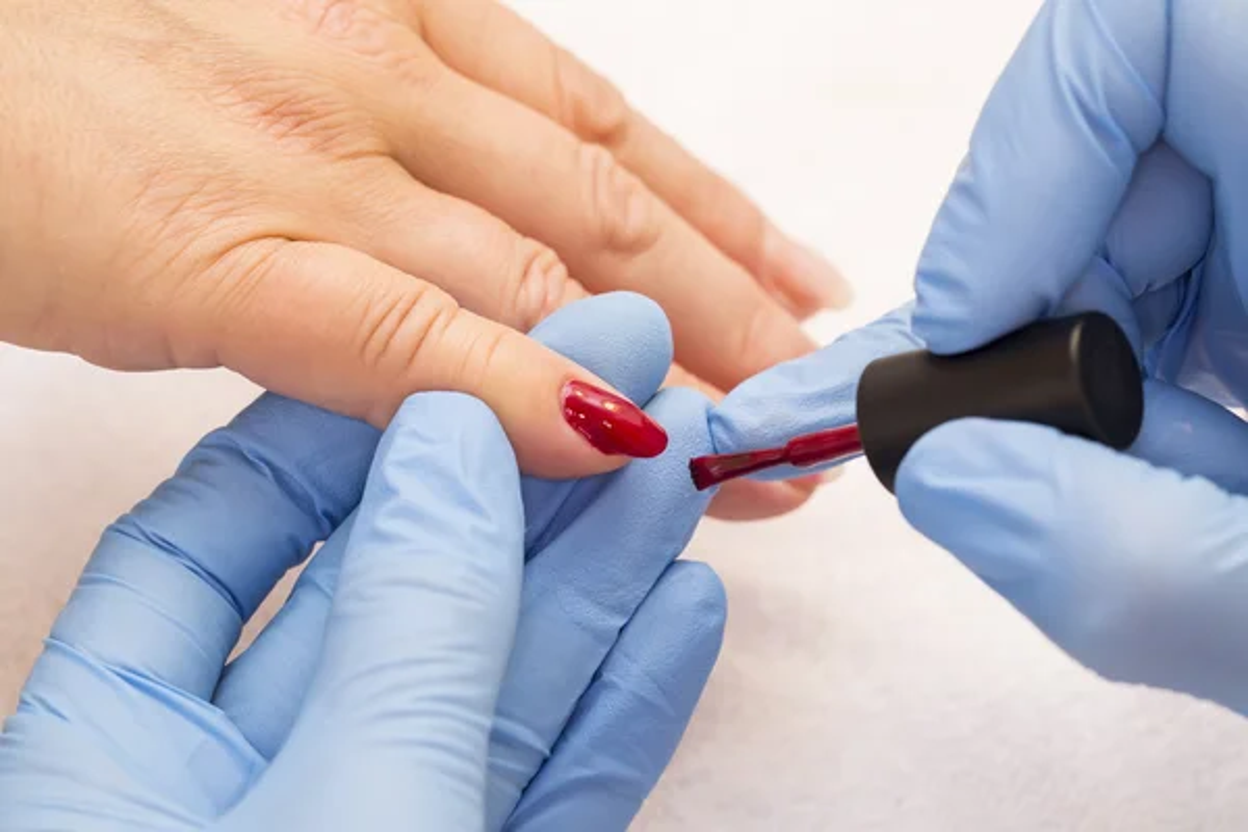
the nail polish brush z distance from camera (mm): 231
